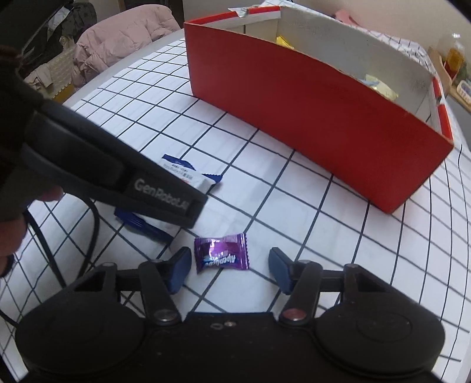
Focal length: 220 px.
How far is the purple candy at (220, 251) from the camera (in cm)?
17.0
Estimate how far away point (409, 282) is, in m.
0.15
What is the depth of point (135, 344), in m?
0.04
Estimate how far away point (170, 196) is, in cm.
8.5
